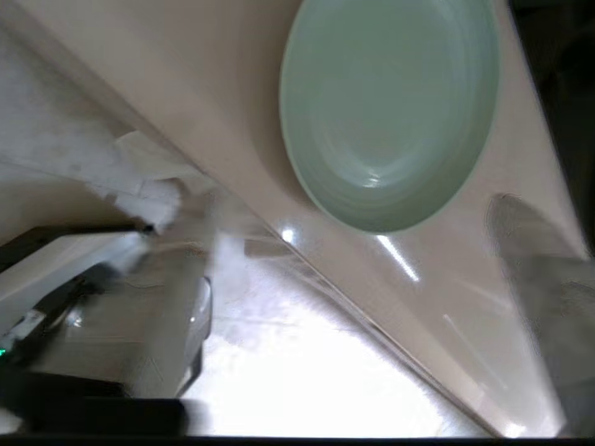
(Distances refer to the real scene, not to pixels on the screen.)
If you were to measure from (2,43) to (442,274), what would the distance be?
3.383ft

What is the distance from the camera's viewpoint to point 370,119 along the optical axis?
0.951 feet

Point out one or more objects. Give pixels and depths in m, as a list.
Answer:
- beige counter (224, 105): 0.241 m

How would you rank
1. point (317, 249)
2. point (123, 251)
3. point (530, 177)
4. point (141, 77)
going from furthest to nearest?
point (123, 251), point (530, 177), point (317, 249), point (141, 77)

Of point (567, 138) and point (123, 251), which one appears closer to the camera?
point (567, 138)

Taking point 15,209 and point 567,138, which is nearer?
point 567,138

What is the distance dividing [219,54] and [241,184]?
7.7 centimetres

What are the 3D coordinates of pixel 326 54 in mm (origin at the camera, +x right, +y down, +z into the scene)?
(19, -108, 258)

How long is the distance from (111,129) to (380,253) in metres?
0.94

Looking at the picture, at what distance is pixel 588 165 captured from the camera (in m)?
0.47

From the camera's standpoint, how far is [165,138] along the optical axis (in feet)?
0.76

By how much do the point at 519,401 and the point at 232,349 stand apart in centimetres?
88.1

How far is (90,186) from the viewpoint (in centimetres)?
107.9

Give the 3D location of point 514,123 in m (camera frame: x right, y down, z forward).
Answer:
(0.207, -0.095, 0.371)

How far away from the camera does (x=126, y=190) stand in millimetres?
1125

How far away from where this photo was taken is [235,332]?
1298 mm

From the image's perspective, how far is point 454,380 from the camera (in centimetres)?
46.2

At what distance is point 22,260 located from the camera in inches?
33.52
